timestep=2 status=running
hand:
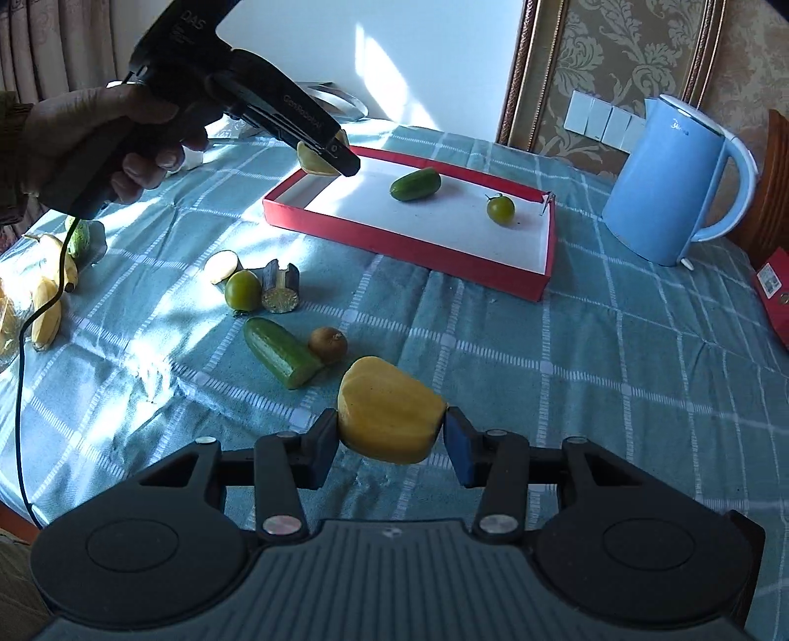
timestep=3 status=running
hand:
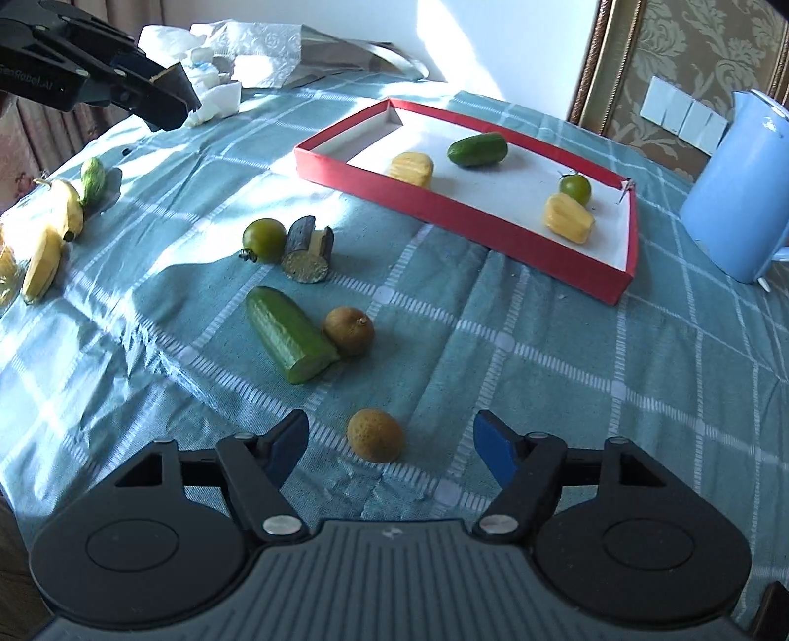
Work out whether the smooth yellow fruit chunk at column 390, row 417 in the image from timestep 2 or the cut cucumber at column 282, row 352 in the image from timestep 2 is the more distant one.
That would be the cut cucumber.
